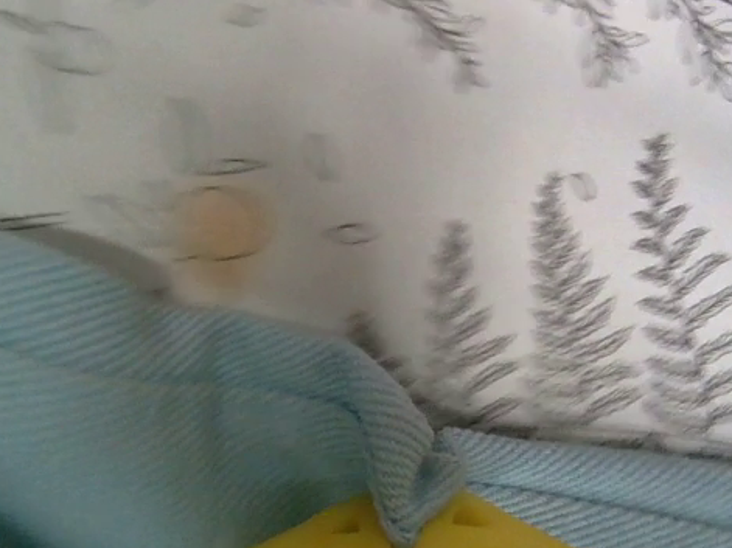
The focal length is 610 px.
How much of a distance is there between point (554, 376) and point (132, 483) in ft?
0.227

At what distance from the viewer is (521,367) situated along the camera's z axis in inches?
3.98

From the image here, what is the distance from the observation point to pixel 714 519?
10.4 cm

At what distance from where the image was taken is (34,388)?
3.33 inches

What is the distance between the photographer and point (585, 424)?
104 millimetres

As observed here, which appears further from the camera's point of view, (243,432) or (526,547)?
(243,432)

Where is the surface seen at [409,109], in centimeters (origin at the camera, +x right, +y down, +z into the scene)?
(0.7, -2.5, 9.3)

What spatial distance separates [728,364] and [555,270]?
4.0 centimetres

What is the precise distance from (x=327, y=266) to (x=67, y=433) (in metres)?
0.044

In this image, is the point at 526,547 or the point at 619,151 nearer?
the point at 526,547

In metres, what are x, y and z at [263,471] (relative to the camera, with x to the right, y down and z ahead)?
(-0.016, 0.030, 0.093)

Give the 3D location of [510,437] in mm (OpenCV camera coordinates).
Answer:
(25, 28, 102)

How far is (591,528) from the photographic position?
0.331 feet

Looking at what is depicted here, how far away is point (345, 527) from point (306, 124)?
5.7 cm

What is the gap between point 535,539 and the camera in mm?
72

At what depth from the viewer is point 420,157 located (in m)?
0.094

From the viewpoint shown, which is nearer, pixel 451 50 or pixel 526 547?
pixel 526 547

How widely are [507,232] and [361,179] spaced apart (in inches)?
0.99

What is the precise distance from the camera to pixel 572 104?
3.79 inches

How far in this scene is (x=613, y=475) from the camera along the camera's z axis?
4.00 inches

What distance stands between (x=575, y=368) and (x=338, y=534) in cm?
5.1
